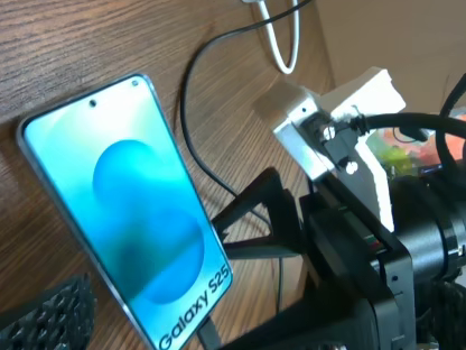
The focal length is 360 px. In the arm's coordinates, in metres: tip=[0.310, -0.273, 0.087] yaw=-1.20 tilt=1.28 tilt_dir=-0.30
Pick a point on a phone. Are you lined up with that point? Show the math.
Phone: pixel (98, 146)
Going straight down, the gripper lands at: (18, 301)
Offset right in the picture ~ 0.012 m
Offset up in the picture ~ 0.068 m
Picture right, in the arm's axes = (cos(yaw), sin(yaw)) = (cos(-1.20), sin(-1.20)) = (0.362, -0.932)
Picture up, in the arm's axes = (-sin(yaw), cos(yaw)) = (0.932, 0.362)
Move = offset right * picture right + offset up * picture up = 0.012 * (0.362, -0.932) + 0.068 * (0.932, 0.362) = (0.068, 0.013) m
Target = tip + move = (0.310, -0.273) + (0.068, 0.013) = (0.378, -0.260) m
Distance to move = sqrt(0.068**2 + 0.013**2) = 0.069 m
Lined up (within 0.02 m)? 0.069 >= 0.02, so no
